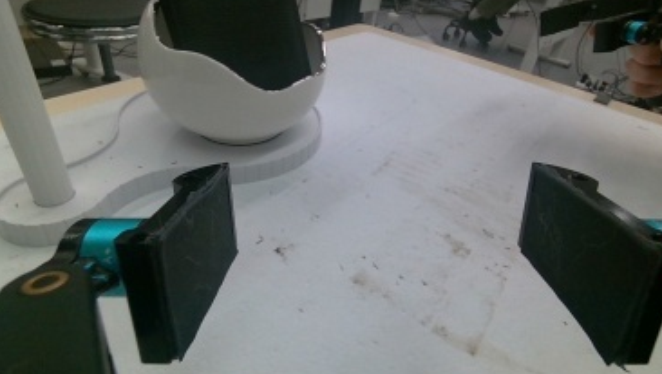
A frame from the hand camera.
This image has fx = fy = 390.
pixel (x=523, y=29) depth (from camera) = 3170mm
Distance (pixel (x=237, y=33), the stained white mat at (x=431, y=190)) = 184mm
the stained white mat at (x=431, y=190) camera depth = 309mm
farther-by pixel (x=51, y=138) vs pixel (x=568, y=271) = 132mm
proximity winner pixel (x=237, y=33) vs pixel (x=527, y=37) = Pixel (x=237, y=33)
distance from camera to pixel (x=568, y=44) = 2833mm
